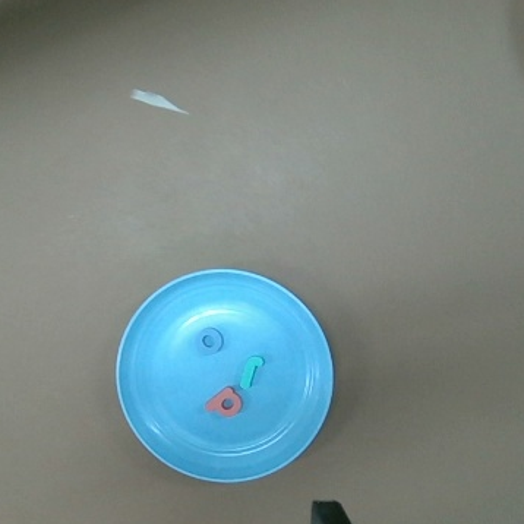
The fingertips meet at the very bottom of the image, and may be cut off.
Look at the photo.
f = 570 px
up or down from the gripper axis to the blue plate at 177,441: down
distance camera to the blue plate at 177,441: 21 inches
